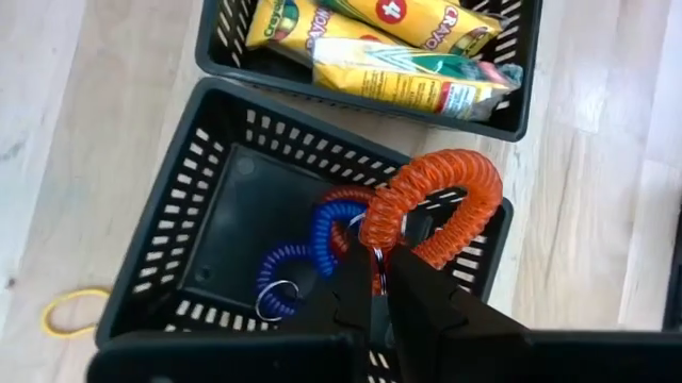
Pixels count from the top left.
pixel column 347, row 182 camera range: 0.198 metres
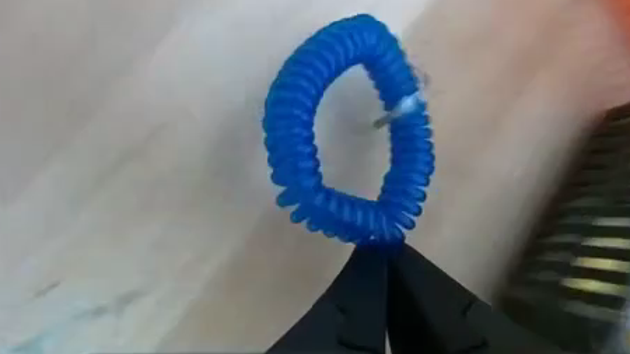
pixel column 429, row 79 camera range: 0.136 metres
